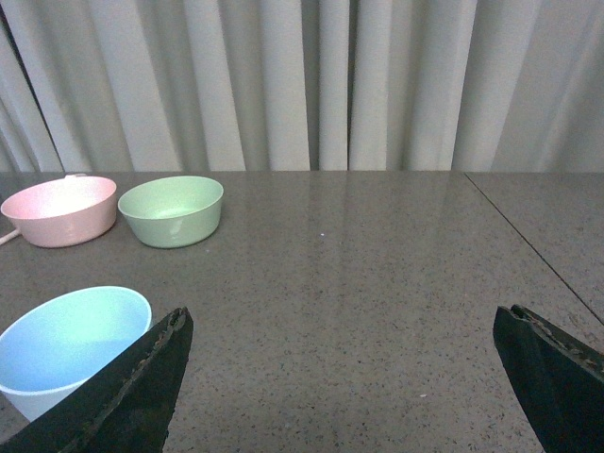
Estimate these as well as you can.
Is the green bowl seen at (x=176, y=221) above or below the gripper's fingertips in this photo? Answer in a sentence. The green bowl seen at (x=176, y=221) appears above the gripper's fingertips in the photo.
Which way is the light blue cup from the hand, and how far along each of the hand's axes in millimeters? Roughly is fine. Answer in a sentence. The displacement from the fingertips to the light blue cup in the end-effector frame is 159 mm to the left, 107 mm down and 89 mm forward.
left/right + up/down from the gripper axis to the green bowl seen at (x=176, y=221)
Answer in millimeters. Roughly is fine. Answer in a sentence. Aligning the claw with the green bowl seen at (x=176, y=221) in the gripper's own frame takes 140 mm to the left and 118 mm down.
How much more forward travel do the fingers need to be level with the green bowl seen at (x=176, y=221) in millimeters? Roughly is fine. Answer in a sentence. The forward offset of the green bowl from the gripper's fingertips along the gripper's pointing direction is 269 mm.
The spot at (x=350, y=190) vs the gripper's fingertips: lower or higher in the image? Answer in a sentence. The spot at (x=350, y=190) is higher in the image.
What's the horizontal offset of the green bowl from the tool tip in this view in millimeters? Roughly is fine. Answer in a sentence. The horizontal offset in the image from the tool tip to the green bowl is 140 mm to the left.
